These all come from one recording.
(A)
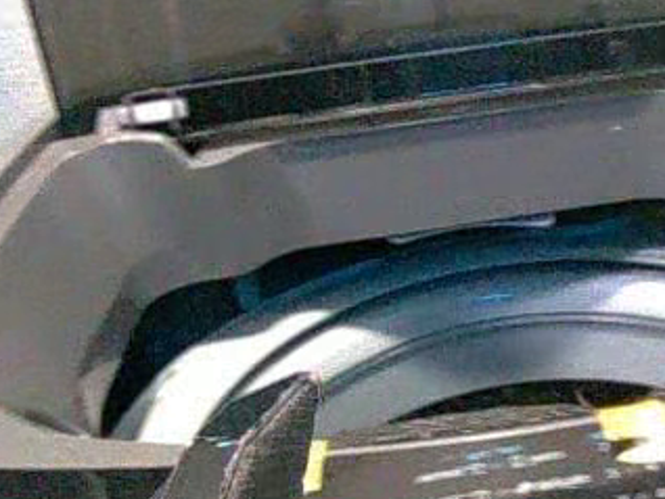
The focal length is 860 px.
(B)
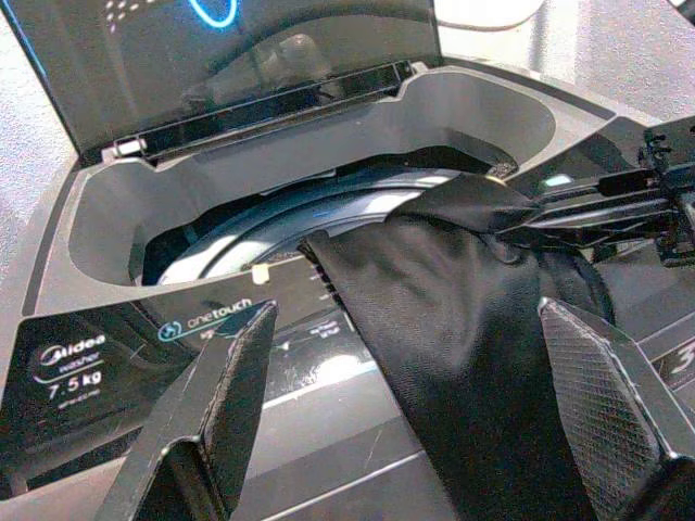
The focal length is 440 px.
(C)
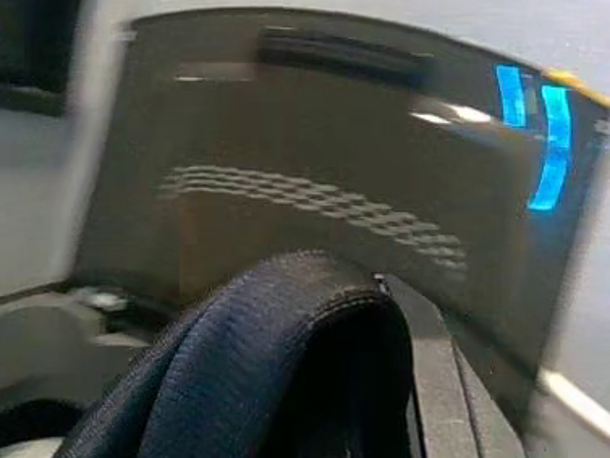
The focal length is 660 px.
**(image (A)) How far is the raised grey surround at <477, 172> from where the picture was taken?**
Approx. 46.5 centimeters

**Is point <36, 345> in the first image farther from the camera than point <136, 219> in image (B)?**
No

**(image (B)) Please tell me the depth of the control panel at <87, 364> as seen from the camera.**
Approx. 21.4 centimeters

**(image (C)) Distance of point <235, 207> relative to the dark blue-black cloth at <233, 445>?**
Approx. 49.2 centimeters

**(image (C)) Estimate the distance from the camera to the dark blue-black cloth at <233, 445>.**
Approx. 6.2 centimeters

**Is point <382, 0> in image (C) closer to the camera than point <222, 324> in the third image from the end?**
No

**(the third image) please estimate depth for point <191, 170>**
Approx. 55.7 centimeters

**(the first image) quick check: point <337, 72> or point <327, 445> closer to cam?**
Point <327, 445>

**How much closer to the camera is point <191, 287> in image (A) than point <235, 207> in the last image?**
7.8 centimeters

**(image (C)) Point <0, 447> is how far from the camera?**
Approx. 53.3 centimeters

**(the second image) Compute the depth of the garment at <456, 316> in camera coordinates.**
Approx. 20.7 centimeters

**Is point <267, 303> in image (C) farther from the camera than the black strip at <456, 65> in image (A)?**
No

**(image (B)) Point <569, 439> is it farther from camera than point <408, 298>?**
No

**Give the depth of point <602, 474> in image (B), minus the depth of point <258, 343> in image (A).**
-41.9 centimeters

